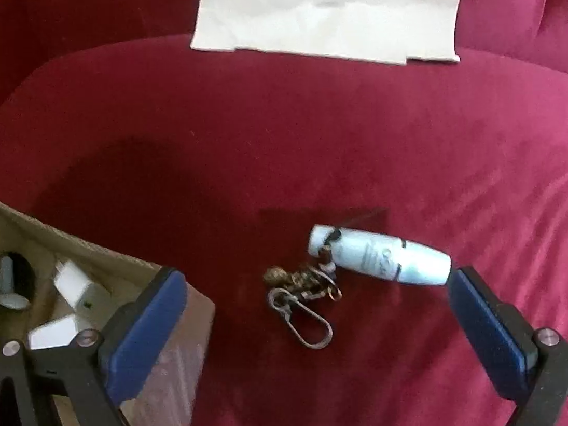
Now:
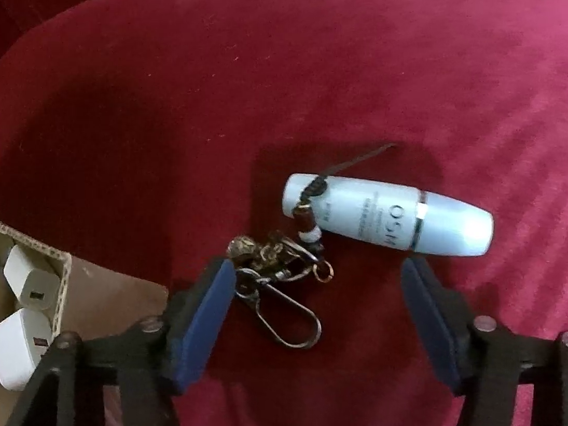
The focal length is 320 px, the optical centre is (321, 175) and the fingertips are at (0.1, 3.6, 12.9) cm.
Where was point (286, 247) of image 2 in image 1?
[311, 274]
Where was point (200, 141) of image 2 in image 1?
[233, 194]
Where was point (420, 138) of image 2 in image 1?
[404, 204]
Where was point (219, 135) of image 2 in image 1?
[250, 191]
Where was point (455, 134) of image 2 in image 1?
[430, 201]
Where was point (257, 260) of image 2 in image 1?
[288, 283]
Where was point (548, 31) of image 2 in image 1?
[512, 117]
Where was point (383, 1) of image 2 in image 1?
[381, 91]
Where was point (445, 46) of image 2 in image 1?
[428, 132]
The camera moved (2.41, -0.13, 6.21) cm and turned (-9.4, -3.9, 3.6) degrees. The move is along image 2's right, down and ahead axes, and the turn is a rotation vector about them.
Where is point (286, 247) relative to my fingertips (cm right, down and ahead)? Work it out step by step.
Same point in image 1: (311, 274)
Lens distortion: small
With the camera's turn undone = (311, 274) rotated by (9.4, 3.9, -3.6) degrees = (337, 219)
Parallax in x = 337 − 286 = 51 px
Pixels from centre = 337 − 321 = 16 px
Depth = (focal length × move right − pixels from centre × move ahead) ÷ parallax = (320 × 2.41 − 16 × 6.21) ÷ 51 = (771.2 − 99.36) ÷ 51 = 671.84 ÷ 51 = 13.2 cm
Right of the camera = (x − centre x) × depth ÷ focal length = (286 − 321) × 13.2 ÷ 320 = -1.4 cm
Down from the camera = (y − centre y) × depth ÷ focal length = (247 − 175) × 13.2 ÷ 320 = 3.0 cm
From the fingertips = (right, down, depth) − fingertips = (-1.4, 3.0, 13.2) − (0.1, 3.6, 12.9) = (-1.5, -0.6, 0.3) cm
Between the fingers? yes
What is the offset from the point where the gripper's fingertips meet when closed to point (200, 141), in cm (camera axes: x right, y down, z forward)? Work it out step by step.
Same point in image 1: (233, 194)
Lens distortion: too large to triangulate
Estimated depth ≈ 17.2 cm
Right of the camera ≈ -6.8 cm
Down from the camera ≈ -2.0 cm
From the fingertips = (right, down, depth) − fingertips = (-6.8, -2.0, 17.2) − (0.1, 3.6, 12.9) = (-6.9, -5.6, 4.3) cm
Between the fingers? no
